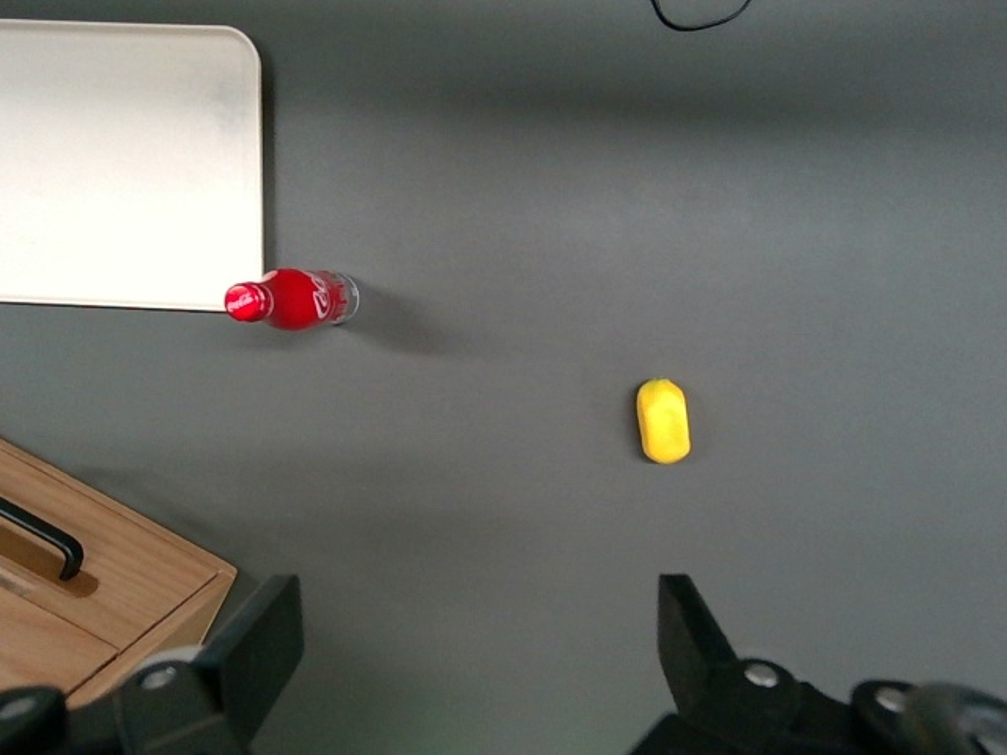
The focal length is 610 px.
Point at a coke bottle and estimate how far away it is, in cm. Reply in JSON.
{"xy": [291, 299], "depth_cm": 46.9}
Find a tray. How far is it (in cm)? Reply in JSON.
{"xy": [126, 156], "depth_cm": 59.5}
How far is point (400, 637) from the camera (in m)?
0.653
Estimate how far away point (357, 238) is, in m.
0.597
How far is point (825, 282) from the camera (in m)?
0.583
